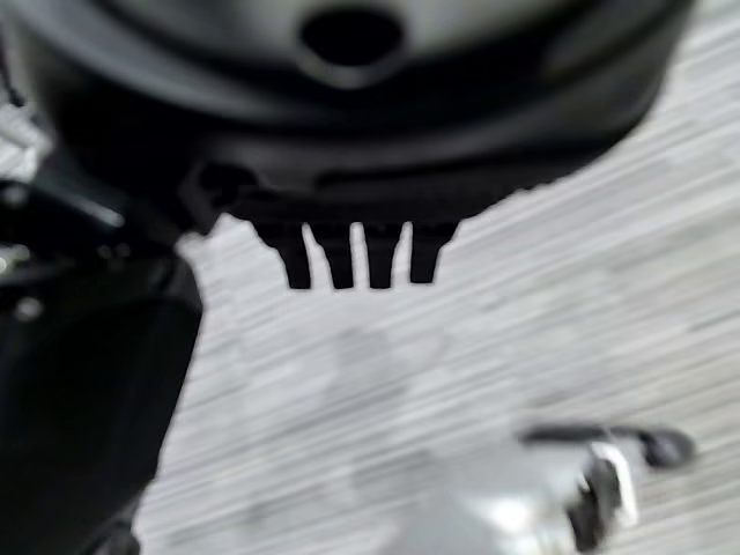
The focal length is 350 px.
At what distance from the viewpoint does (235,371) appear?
0.737 m

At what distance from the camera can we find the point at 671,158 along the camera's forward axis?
551 mm

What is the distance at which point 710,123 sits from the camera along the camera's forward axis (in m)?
0.546

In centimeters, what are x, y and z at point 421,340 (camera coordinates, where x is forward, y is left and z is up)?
(59.9, -9.2, -8.7)

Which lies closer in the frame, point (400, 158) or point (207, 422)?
point (400, 158)

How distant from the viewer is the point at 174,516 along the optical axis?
710 millimetres

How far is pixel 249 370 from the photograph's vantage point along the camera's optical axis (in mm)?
722

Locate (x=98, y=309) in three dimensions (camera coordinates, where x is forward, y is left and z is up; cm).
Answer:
(6.6, 5.1, -0.4)

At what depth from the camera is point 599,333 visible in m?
0.514

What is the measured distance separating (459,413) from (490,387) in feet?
0.207

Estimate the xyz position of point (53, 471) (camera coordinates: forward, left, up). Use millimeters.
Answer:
(64, 58, -34)

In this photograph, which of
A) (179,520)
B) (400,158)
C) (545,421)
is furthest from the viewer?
(179,520)

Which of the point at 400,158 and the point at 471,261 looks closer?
the point at 400,158

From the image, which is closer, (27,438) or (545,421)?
(27,438)

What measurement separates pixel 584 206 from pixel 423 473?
0.503 m

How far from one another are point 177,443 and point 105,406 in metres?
0.823

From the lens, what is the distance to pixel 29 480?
0.060 m

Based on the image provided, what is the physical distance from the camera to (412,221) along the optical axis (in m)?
0.081

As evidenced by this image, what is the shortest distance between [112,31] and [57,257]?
41 millimetres

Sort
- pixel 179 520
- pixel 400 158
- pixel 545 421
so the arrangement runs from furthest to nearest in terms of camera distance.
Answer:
pixel 179 520 > pixel 545 421 > pixel 400 158

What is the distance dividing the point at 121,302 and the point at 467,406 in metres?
0.549

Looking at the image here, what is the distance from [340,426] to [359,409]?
0.046 meters

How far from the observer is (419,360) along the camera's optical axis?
59.1cm
